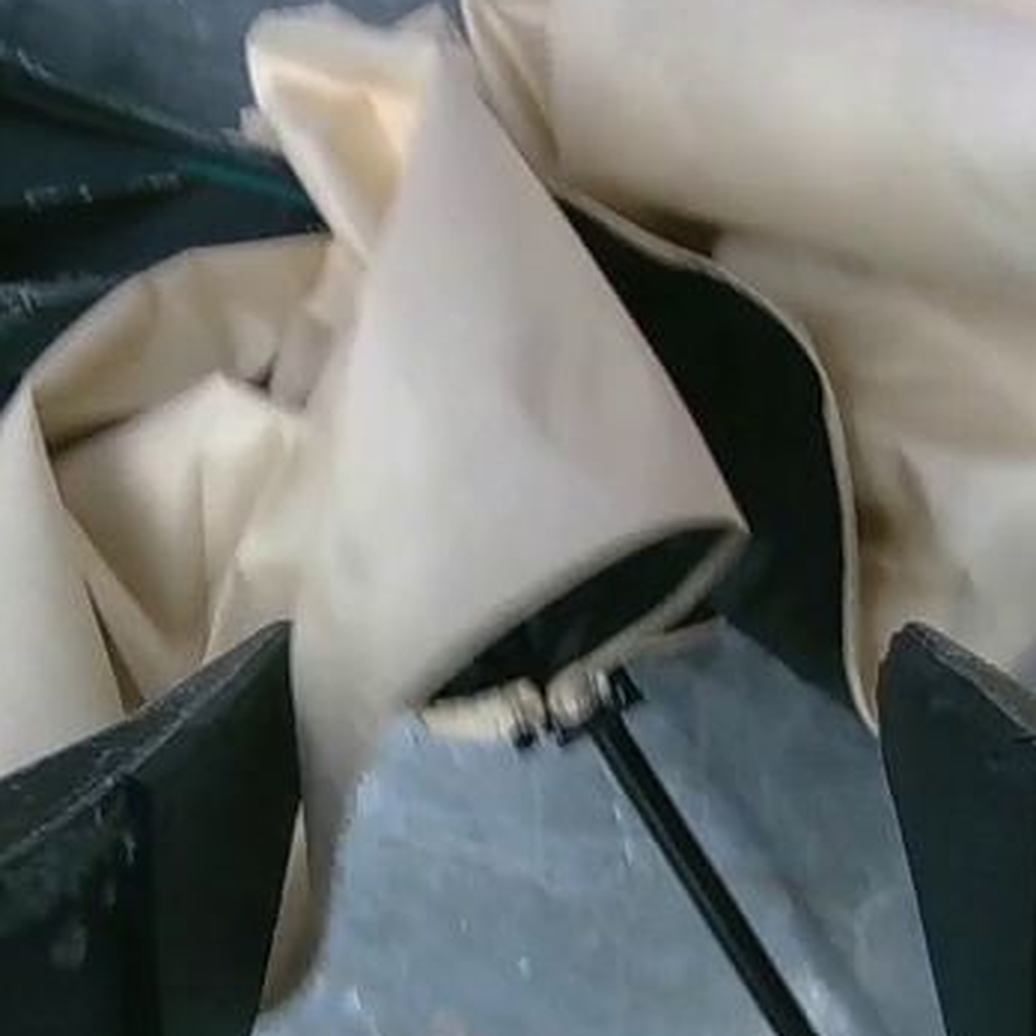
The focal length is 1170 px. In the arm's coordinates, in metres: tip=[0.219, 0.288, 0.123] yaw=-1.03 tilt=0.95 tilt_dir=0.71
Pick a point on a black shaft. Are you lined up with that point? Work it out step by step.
Black shaft: at (611, 733)
Spot straight below the gripper: (635, 637)
Error right in the image ≈ -0.016 m
Error up in the image ≈ -0.023 m
Image right, in the arm's axes = (cos(yaw), sin(yaw)) = (cos(-1.03), sin(-1.03)) = (0.515, -0.857)
Image up, in the arm's axes = (-sin(yaw), cos(yaw)) = (0.857, 0.515)
Move = error right · image right + error up · image up = -0.016 · (0.515, -0.857) + (-0.023) · (0.857, 0.515) = (-0.028, 0.002) m
Goal = tip + move = (0.219, 0.288) + (-0.028, 0.002) = (0.191, 0.290) m
Distance to move = √((-0.028)² + 0.002²) = 0.028 m
Lined up (within 0.02 m)? 0.028 ≥ 0.02, so no
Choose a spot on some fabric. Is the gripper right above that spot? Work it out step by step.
Fabric: at (909, 90)
Spot straight below the gripper: (635, 637)
Error right in the image ≈ 0.040 m
Error up in the image ≈ 0.065 m
Image right, in the arm's axes = (cos(yaw), sin(yaw)) = (cos(-1.03), sin(-1.03)) = (0.515, -0.857)
Image up, in the arm's axes = (-sin(yaw), cos(yaw)) = (0.857, 0.515)
Move = error right · image right + error up · image up = 0.040 · (0.515, -0.857) + 0.065 · (0.857, 0.515) = (0.076, -0.001) m
Goal = tip + move = (0.219, 0.288) + (0.076, -0.001) = (0.295, 0.287) m
Distance to move = √(0.076² + (-0.001)²) = 0.076 m
Lined up (within 0.02 m)? 0.076 ≥ 0.02, so no
